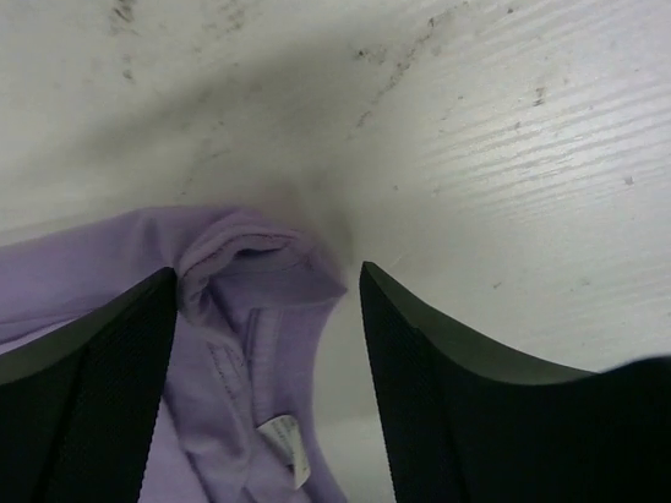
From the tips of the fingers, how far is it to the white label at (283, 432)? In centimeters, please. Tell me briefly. The distance from the fingertips to the white label at (283, 432) is 8.0 centimeters.
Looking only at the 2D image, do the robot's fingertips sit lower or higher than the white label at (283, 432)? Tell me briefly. The robot's fingertips are higher in the 2D image.
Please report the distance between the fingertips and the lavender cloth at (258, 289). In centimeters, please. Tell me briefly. From the end effector fingertips to the lavender cloth at (258, 289) it is 1.6 centimeters.
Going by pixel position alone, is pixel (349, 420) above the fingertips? No.
